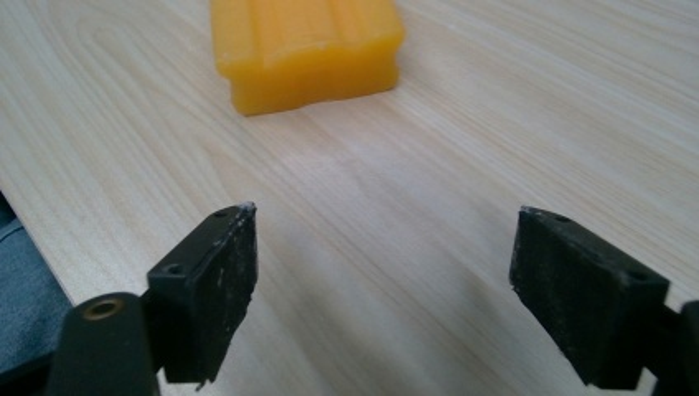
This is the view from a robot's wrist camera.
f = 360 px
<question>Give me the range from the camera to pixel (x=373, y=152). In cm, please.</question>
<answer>It's roughly 14.4 centimetres from the lens.</answer>
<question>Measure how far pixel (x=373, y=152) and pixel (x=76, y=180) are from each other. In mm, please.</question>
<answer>They're about 119 millimetres apart.</answer>
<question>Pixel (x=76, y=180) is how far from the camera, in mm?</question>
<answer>It's roughly 142 millimetres from the lens.</answer>
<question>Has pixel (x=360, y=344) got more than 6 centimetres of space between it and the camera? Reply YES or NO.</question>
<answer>YES</answer>
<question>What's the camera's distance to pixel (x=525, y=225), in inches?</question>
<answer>The depth is 3.4 inches.</answer>
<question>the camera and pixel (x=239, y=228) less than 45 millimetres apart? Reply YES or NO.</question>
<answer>NO</answer>
